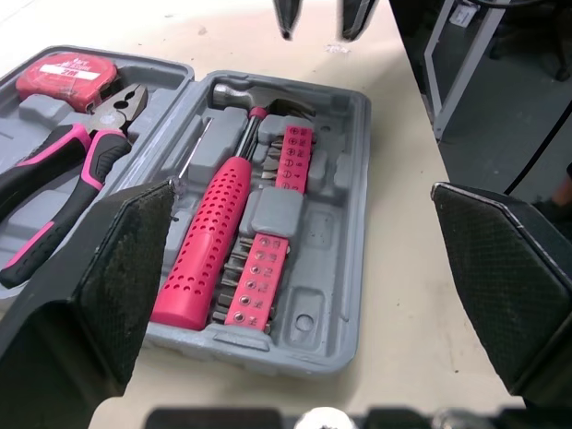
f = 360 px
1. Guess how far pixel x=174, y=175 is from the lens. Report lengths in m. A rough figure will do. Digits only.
0.20
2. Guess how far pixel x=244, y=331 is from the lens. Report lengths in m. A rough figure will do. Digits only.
0.14
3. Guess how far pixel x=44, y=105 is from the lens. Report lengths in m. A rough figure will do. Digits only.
0.22
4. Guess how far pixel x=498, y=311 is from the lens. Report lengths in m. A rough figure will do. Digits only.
0.07
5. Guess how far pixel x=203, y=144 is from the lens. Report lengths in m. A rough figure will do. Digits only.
0.21
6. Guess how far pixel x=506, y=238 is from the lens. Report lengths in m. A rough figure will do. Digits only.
0.07
